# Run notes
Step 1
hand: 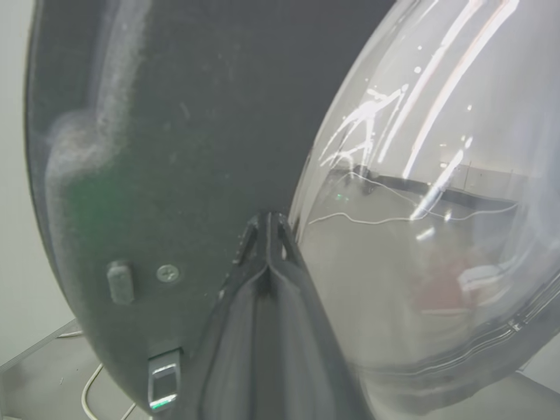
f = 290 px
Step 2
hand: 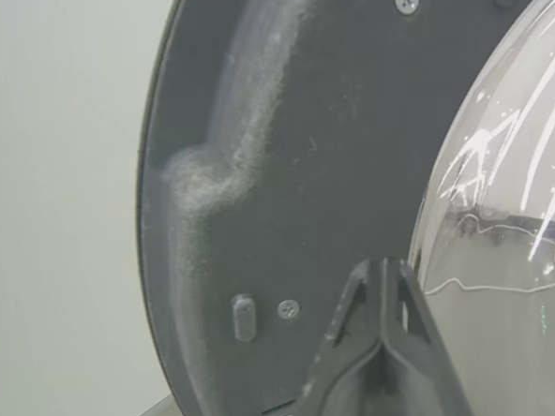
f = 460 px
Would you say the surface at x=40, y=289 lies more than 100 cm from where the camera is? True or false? False.
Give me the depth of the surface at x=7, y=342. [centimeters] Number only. 74.9
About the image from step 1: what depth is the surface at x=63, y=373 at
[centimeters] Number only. 77.7
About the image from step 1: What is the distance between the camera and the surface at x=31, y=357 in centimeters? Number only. 83.0
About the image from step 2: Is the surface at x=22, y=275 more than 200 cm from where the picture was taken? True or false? False.
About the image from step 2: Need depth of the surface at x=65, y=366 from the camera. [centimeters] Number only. 79.9
